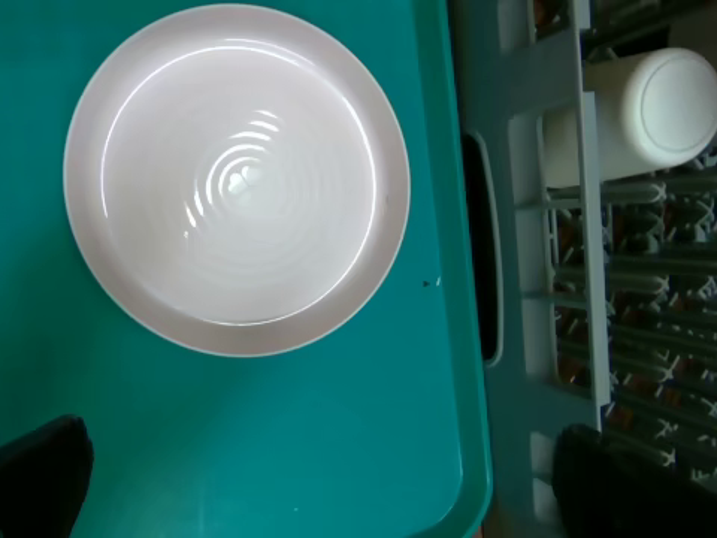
<question>Find how much deeper point [474, 281] is than point [235, 148] in this image. Say it as you would aloud.</question>
<answer>six centimetres</answer>
<question>i need the depth for point [260, 353]
Say it as you would aloud.</question>
<answer>twenty-seven centimetres</answer>
<question>How far from the camera would you say point [665, 362] is? Say it as you would aloud.</question>
<answer>thirty-four centimetres</answer>
<question>Give me the direct distance from point [181, 23] to point [20, 286]. Say it as you would aloud.</question>
<answer>sixteen centimetres</answer>
<question>Which of these two is further from the camera: point [492, 236], point [20, 286]?</question>
<answer>point [492, 236]</answer>
<question>Say how far point [474, 281] is from point [492, 236]. Say it as you would aloud.</question>
<answer>three centimetres</answer>
